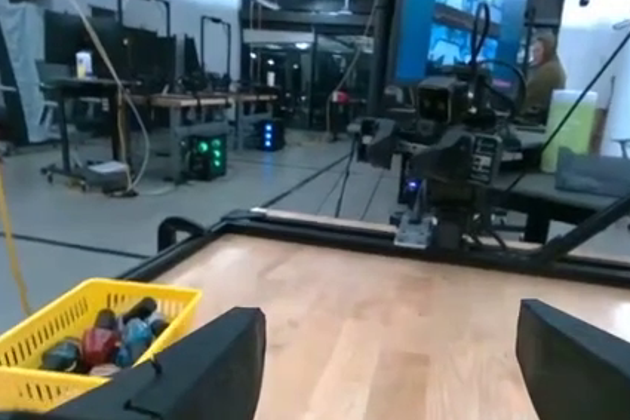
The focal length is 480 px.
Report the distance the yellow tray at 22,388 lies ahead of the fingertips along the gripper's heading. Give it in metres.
Something like 0.164 metres.
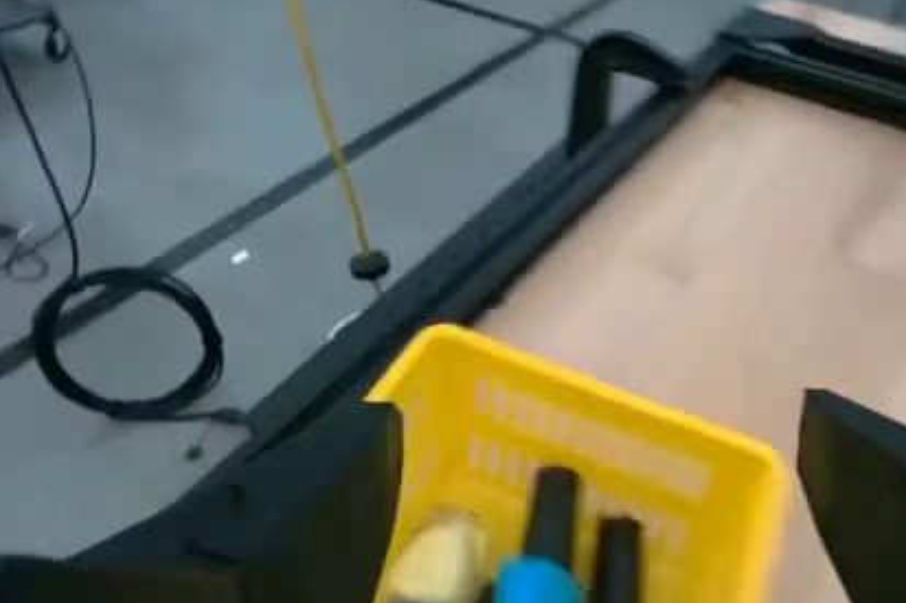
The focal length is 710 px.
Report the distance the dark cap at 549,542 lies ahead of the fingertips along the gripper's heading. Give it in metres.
Something like 0.067 metres.
